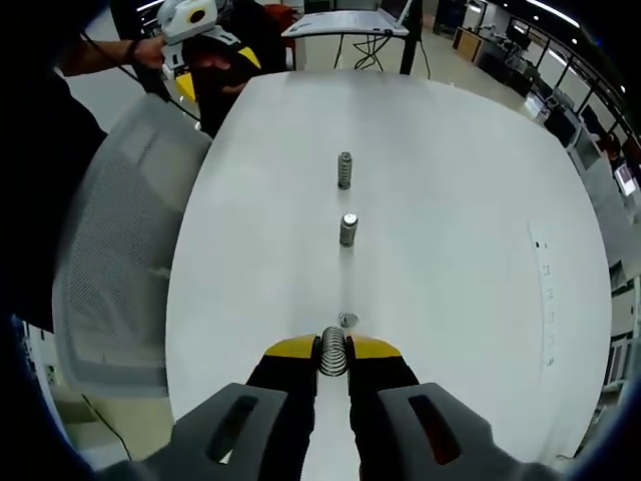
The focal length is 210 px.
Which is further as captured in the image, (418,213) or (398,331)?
(418,213)

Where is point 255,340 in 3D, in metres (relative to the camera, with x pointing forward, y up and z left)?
(0.205, -0.104, 0.079)

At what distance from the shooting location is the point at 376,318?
0.212m

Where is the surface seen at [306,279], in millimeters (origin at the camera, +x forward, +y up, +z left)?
(229, -37, 24)

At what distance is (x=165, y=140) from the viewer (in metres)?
0.244

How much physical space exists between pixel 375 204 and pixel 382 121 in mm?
180

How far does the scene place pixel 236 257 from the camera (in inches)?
9.41

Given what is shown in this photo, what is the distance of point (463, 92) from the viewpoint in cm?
39.3

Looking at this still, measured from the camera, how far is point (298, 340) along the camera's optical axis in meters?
0.104

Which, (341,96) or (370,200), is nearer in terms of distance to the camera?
(370,200)

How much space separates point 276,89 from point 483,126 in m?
0.481

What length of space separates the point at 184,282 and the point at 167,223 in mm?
136

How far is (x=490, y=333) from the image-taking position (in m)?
0.196

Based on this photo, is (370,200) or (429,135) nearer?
(370,200)

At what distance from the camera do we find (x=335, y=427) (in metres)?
0.168

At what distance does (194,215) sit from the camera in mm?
262

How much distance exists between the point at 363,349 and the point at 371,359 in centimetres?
1.1

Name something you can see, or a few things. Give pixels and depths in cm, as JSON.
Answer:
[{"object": "spring", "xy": [333, 359], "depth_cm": 10.0}]
